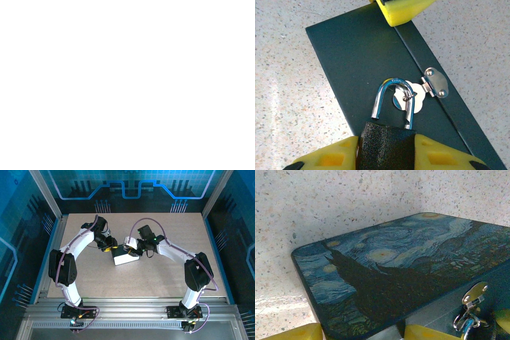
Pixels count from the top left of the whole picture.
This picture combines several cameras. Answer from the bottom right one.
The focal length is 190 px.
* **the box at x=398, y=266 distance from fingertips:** 2in.
